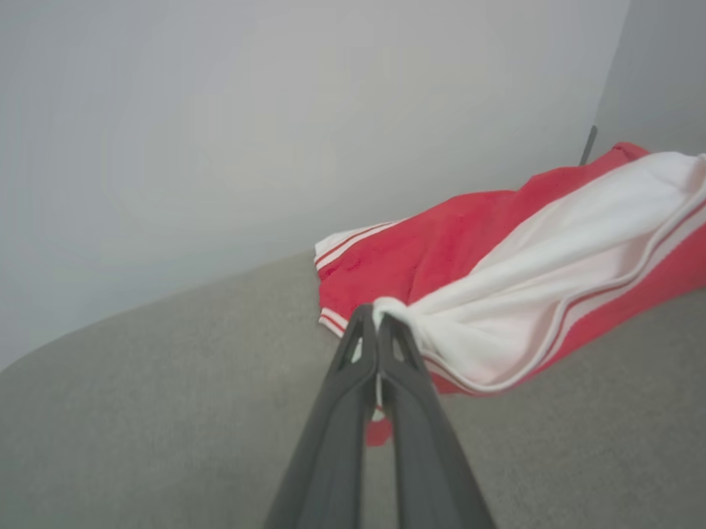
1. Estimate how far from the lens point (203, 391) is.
30.4 centimeters
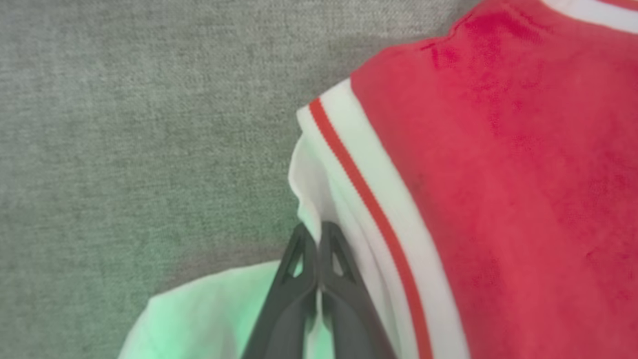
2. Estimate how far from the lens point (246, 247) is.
11.1 centimeters
